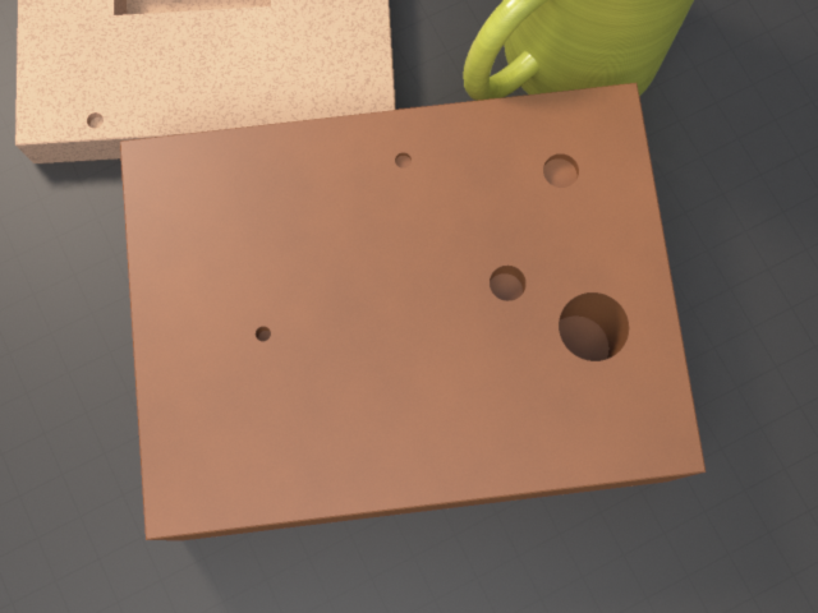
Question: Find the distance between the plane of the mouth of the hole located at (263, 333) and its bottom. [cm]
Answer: 0.8

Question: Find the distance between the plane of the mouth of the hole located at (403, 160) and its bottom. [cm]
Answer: 0.3

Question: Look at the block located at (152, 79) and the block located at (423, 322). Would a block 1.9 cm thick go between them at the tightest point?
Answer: No

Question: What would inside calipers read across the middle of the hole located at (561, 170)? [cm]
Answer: 1.3

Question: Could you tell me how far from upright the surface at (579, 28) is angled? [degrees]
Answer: 0

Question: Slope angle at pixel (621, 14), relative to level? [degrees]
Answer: 90

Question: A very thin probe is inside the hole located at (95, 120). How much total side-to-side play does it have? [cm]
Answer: 0.7

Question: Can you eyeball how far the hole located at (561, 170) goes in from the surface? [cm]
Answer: 0.5

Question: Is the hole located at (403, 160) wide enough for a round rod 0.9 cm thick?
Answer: No

